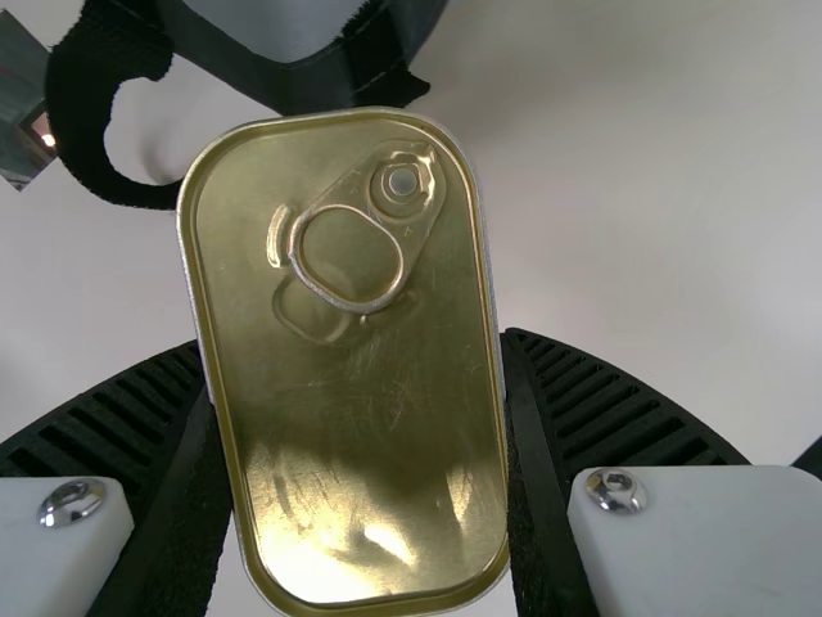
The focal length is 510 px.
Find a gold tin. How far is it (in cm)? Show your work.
Position in the image: (332, 241)
Opposite edges: (210, 387), (496, 344)
Size in the image = √((496 - 210)² + (387 - 344)²) = 289 px
Physical size ≈ 5.2 cm
Depth = focal length · physical size / size in the image = 510 · 5.2 / 289 = 9.2 cm
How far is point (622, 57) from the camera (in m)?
0.26
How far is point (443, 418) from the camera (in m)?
0.09
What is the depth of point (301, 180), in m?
0.09
